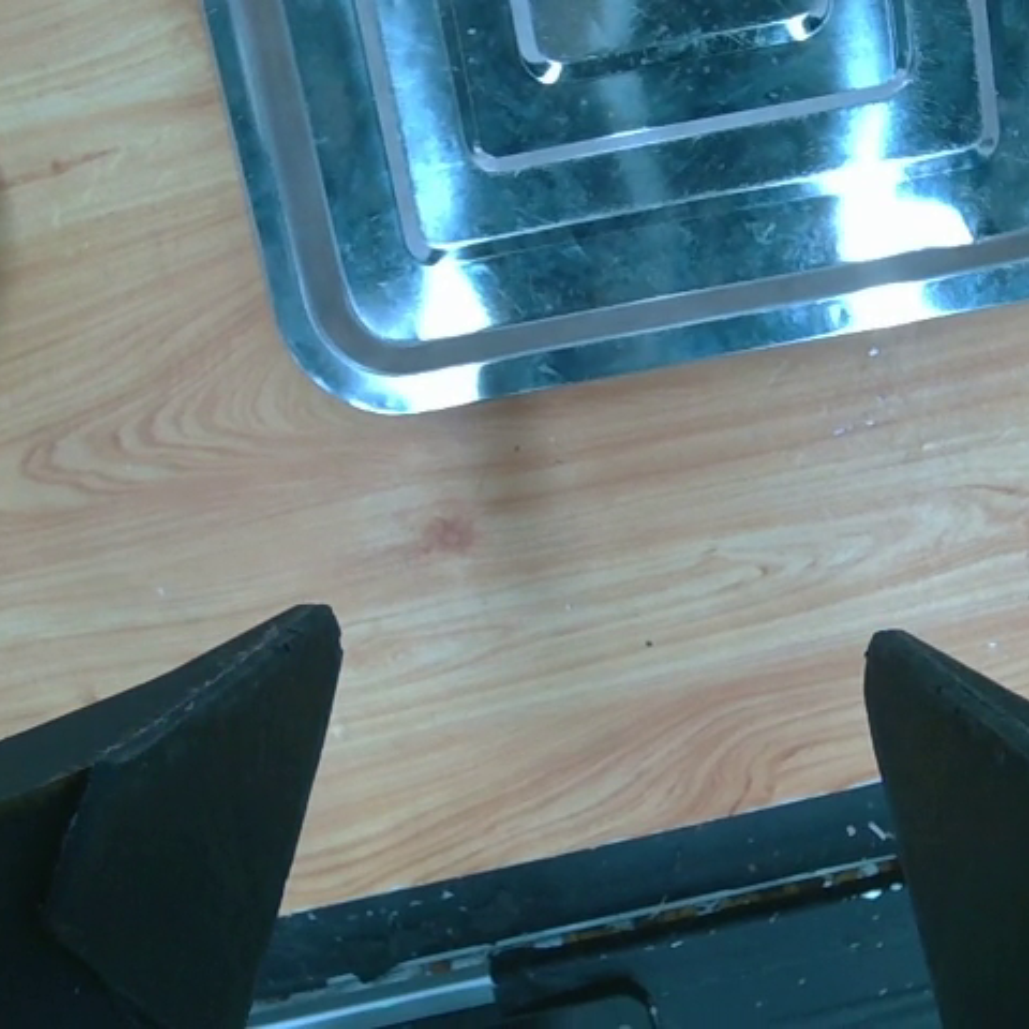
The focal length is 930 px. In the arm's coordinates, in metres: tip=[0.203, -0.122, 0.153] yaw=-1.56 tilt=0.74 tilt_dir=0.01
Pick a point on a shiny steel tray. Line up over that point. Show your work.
Shiny steel tray: at (584, 191)
Spot straight below the gripper: (604, 521)
Error right in the picture ~ -0.008 m
Error up in the picture ~ 0.099 m
Picture right, in the arm's axes = (cos(yaw), sin(yaw)) = (cos(-1.56), sin(-1.56)) = (0.011, -1.000)
Picture up, in the arm's axes = (-sin(yaw), cos(yaw)) = (1.000, 0.011)
Move = error right * picture right + error up * picture up = -0.008 * (0.011, -1.000) + 0.099 * (1.000, 0.011) = (0.099, 0.009) m
Goal = tip + move = (0.203, -0.122) + (0.099, 0.009) = (0.302, -0.113) m
Length of the move = sqrt(0.099**2 + 0.009**2) = 0.099 m
Lined up to begin with (within 0.02 m)? 0.099 >= 0.02, so no
